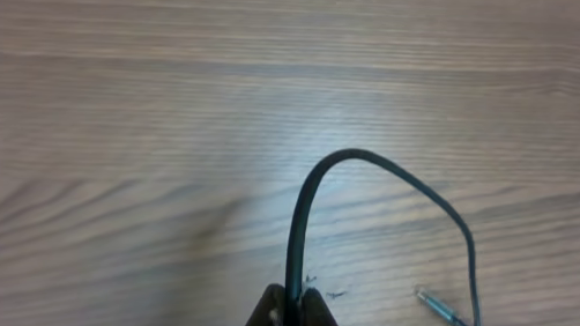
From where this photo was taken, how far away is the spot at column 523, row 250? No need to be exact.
The depth is 29 cm.
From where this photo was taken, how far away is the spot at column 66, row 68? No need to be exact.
The depth is 28 cm.
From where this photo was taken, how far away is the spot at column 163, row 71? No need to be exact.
The depth is 28 cm.
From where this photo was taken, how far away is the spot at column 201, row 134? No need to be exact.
The depth is 28 cm.
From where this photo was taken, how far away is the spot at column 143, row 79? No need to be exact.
The depth is 28 cm.
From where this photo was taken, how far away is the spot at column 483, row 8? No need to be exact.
The depth is 32 cm.
